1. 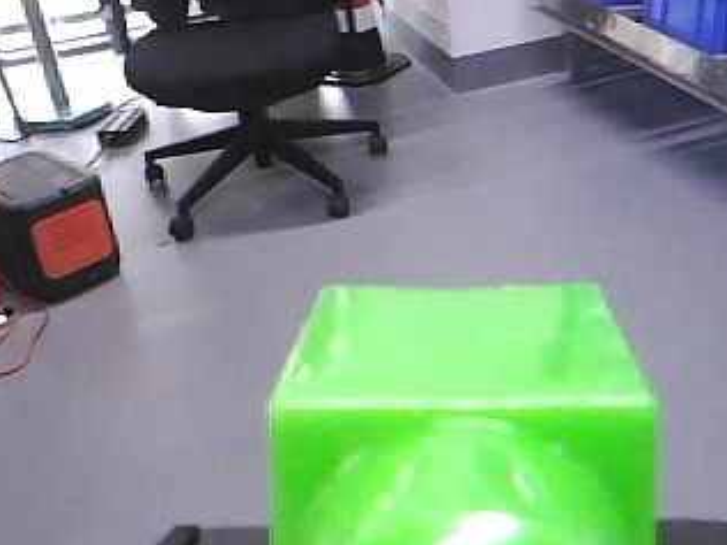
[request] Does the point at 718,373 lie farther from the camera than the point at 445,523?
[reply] Yes
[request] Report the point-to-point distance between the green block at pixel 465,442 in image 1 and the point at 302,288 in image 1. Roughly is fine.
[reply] About 8 ft
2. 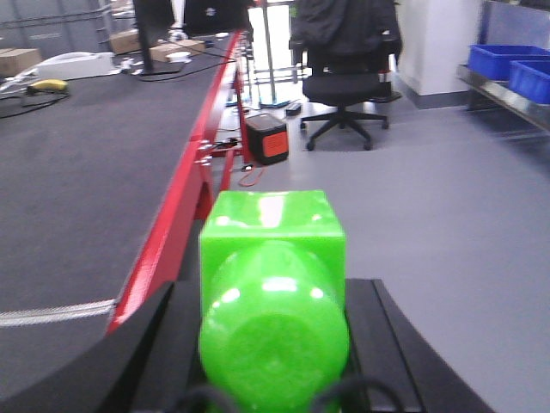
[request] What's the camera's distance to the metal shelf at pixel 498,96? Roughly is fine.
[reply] About 8 ft
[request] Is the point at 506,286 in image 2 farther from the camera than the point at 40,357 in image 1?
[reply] No
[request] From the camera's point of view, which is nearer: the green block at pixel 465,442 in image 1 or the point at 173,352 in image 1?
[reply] The green block at pixel 465,442 in image 1
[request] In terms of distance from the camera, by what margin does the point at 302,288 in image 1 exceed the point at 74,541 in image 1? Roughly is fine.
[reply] About 2 ft
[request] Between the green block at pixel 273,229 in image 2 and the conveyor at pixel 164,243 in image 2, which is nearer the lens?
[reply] The green block
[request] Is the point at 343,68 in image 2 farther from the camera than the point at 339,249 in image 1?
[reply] Yes
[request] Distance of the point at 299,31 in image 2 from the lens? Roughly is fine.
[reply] About 9 ft
